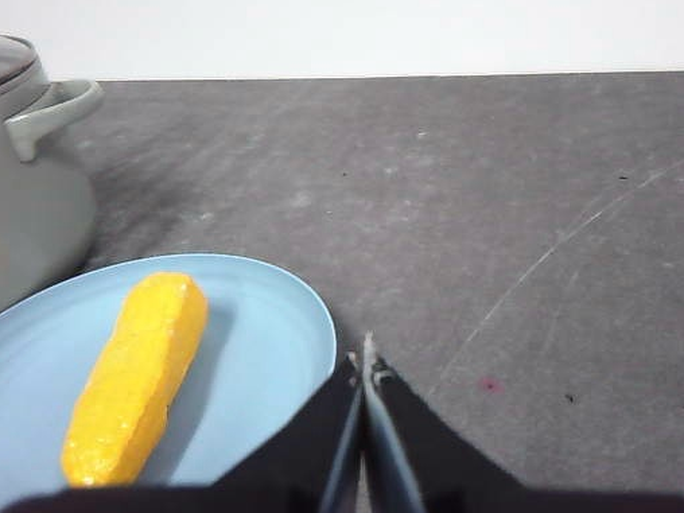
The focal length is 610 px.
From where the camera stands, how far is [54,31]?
32.87 inches

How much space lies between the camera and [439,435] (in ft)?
0.305

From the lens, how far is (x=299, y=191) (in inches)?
19.83

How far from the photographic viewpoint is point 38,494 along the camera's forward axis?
263 mm

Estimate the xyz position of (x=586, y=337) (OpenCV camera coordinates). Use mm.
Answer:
(130, 43, 320)

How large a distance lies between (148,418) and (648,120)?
51.7 centimetres

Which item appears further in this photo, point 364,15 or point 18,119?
point 364,15

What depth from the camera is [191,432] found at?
28.4 centimetres

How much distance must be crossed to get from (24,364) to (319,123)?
1.291 ft

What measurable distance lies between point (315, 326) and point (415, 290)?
0.077m

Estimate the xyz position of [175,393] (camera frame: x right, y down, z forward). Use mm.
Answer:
(-78, 65, 290)

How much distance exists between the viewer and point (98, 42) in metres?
0.830

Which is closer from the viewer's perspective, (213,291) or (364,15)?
(213,291)

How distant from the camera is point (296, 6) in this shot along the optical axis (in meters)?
0.744

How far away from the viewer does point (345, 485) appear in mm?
101

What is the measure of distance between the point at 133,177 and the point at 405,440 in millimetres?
519

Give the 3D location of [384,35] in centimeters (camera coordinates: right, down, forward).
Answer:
(5.2, -27.0, 73.9)

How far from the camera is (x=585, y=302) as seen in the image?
345 mm

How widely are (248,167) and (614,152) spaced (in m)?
0.322

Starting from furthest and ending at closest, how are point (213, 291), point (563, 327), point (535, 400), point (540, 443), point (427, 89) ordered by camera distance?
point (427, 89) → point (213, 291) → point (563, 327) → point (535, 400) → point (540, 443)

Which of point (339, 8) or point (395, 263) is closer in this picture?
point (395, 263)

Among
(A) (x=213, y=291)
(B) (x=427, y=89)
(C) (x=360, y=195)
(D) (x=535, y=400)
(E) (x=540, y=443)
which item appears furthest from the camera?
(B) (x=427, y=89)

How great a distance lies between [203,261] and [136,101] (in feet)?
1.488
